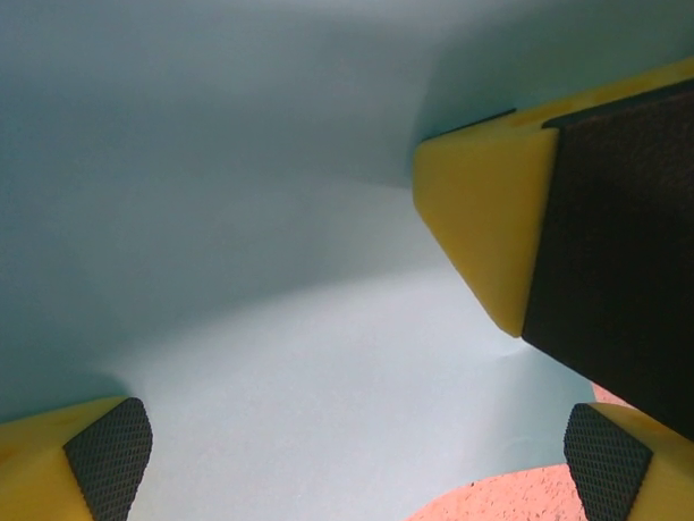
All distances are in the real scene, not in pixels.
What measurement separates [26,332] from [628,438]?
0.107 m

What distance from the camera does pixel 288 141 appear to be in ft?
0.345

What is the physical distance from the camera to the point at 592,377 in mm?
72

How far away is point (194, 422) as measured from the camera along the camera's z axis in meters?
0.103

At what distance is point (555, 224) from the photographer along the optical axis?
0.209 ft

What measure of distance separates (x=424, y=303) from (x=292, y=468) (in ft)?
0.205

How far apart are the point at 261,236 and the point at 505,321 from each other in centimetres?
5.8

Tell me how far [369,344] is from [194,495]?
59 millimetres

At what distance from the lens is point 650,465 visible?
6.7 centimetres

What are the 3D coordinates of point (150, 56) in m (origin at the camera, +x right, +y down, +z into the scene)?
(-0.039, -0.040, 0.086)

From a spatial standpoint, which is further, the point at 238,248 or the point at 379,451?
the point at 379,451

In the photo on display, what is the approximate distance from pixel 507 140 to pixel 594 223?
18 mm

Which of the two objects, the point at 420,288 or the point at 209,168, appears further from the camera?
the point at 420,288

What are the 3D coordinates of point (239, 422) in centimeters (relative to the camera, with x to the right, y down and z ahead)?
(-2.7, 4.0, 11.0)

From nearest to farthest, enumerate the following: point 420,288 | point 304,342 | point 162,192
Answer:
point 162,192 < point 304,342 < point 420,288

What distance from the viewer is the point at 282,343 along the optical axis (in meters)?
0.114

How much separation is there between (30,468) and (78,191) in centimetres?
4.7

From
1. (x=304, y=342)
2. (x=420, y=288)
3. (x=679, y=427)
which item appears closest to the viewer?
(x=679, y=427)

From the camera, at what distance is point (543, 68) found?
0.139 m

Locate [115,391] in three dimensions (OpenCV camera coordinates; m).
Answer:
(-0.048, 0.027, 0.091)

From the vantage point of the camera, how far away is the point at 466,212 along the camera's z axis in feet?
0.261

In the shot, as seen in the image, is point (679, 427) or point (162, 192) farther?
point (162, 192)

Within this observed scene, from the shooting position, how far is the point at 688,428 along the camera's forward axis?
6.7 cm
